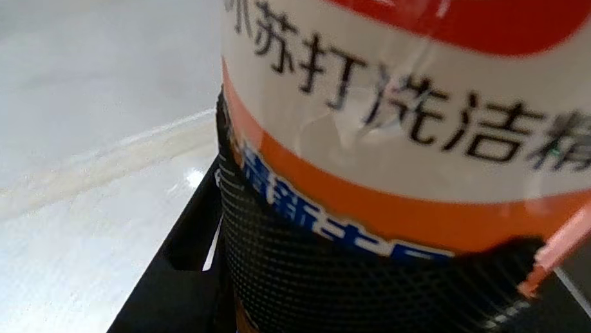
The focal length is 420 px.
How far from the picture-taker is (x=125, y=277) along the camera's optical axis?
0.469 meters

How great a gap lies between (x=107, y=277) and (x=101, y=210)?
0.298ft

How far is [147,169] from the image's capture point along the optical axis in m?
0.552

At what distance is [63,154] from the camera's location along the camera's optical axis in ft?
1.645

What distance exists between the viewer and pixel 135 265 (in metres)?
0.477

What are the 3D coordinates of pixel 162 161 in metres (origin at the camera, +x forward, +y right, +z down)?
(0.559, -0.178, -0.006)

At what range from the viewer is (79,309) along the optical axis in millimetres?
448

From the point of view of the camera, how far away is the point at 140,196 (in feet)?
1.736

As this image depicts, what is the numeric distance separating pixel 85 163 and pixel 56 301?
16.6 cm

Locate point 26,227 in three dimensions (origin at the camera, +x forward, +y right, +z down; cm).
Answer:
(50.2, -32.6, 7.4)

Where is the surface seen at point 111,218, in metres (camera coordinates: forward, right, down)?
(0.510, -0.225, 0.063)

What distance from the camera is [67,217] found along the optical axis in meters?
0.510

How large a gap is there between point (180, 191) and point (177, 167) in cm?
4.0

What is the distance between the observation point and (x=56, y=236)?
0.496m

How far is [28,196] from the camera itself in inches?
20.14
